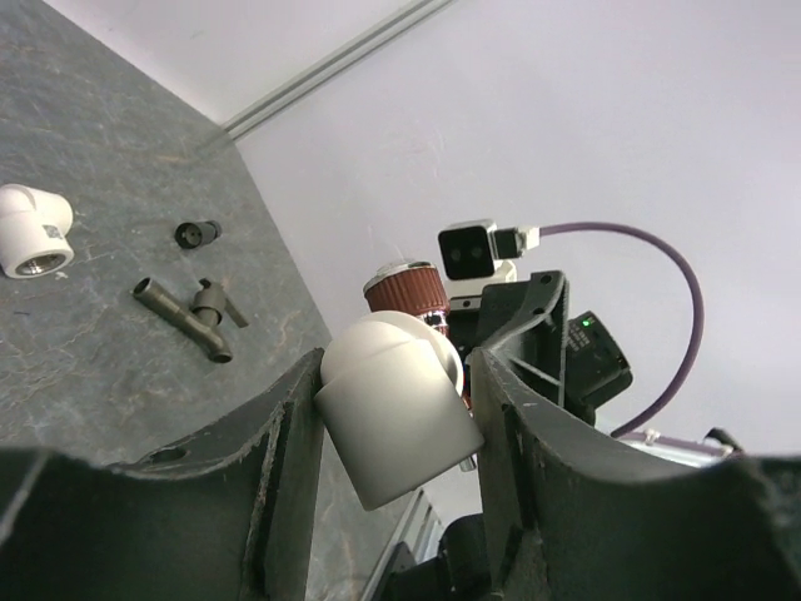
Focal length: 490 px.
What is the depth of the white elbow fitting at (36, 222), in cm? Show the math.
Physical size: about 5.6 cm
Edges: (36, 189), (36, 276)
Size in the image = 276 - 189 = 87 px
Depth = focal length * physical size / size in the image = 490 * 5.6 / 87 = 31.5 cm
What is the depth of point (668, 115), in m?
0.791
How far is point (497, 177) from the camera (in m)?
0.835
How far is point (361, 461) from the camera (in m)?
0.116
